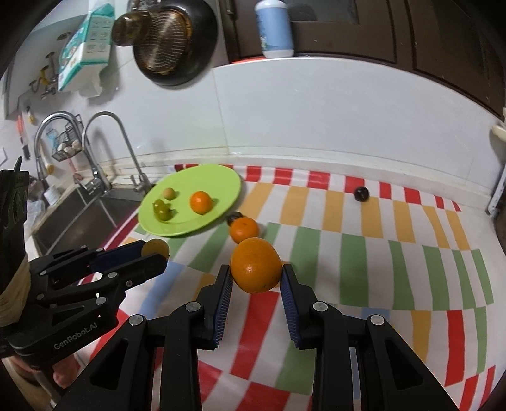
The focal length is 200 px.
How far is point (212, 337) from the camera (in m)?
0.07
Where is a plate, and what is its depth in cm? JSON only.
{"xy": [220, 181], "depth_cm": 39.5}
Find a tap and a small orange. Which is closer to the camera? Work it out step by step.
Tap: pixel (145, 186), depth ~ 44.7 cm
Small orange: pixel (255, 263), depth ~ 10.4 cm
Compare the depths: 10.4 < 44.7
Closer to the camera: small orange
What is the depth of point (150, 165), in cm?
51.4
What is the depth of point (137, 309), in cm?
21.1
